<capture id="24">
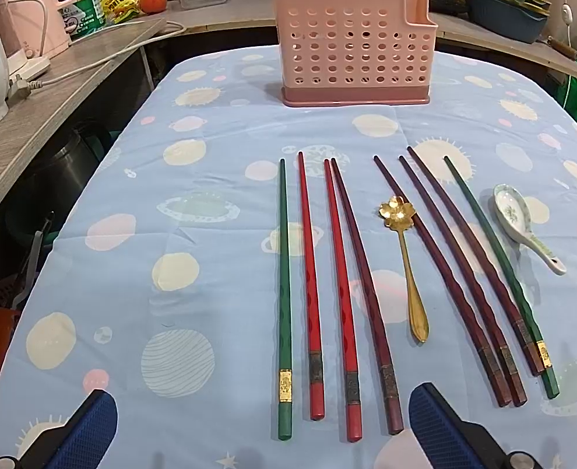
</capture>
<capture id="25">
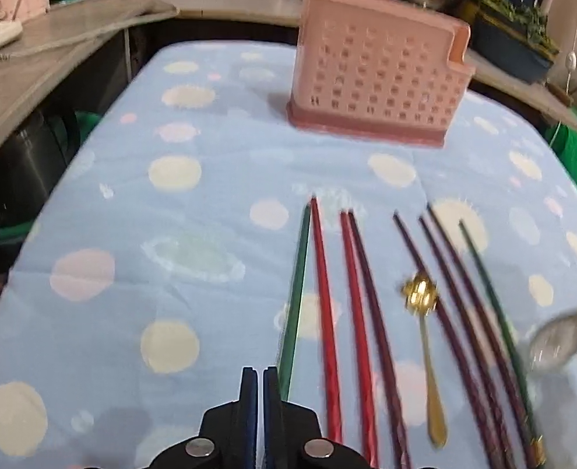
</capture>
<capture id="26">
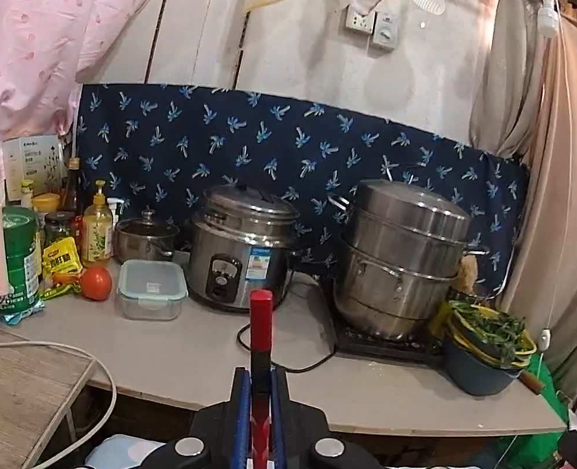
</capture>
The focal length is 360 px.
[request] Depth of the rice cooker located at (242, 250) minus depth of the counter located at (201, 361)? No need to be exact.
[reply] It's 15 centimeters deeper.
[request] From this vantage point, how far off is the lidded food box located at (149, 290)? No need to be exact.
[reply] The camera is 68 centimeters from the lidded food box located at (149, 290).
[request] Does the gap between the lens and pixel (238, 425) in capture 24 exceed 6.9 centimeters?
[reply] Yes
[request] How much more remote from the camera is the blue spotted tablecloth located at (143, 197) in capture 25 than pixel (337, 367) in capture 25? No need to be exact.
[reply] 6 centimeters farther.
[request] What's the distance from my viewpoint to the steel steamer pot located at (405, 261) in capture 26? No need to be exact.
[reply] 69 centimeters.
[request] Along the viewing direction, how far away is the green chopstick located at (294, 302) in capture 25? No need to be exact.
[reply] Depth: 22 centimeters.
